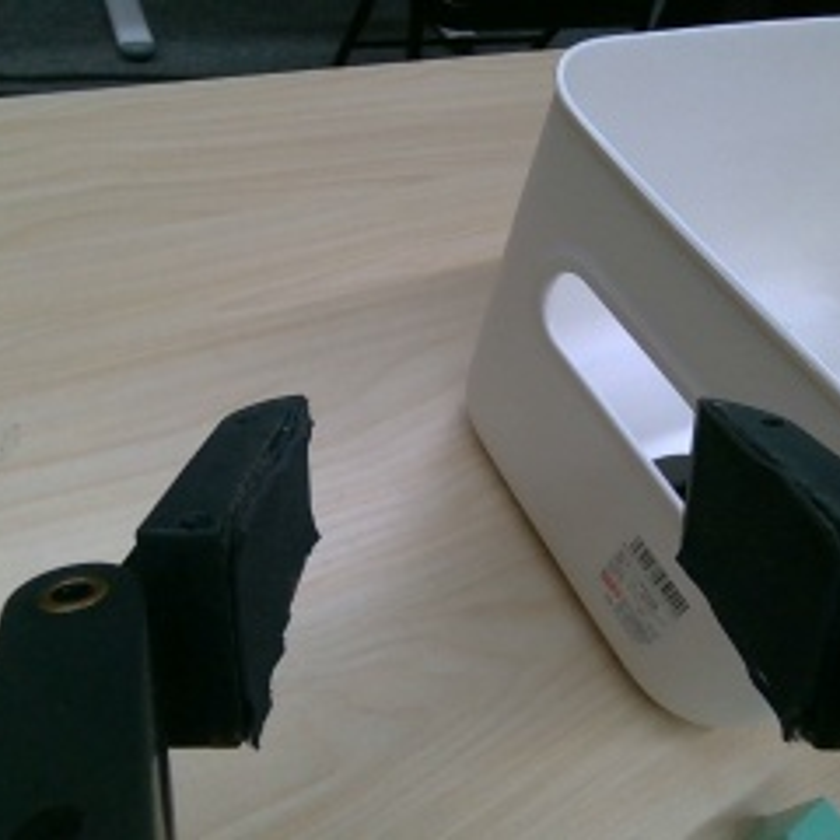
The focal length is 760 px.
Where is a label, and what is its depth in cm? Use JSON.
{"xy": [645, 600], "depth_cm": 22.7}
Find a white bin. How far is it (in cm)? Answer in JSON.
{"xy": [775, 257], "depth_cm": 37.1}
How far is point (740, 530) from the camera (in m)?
0.076
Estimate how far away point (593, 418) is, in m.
0.224
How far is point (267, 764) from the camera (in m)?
0.223
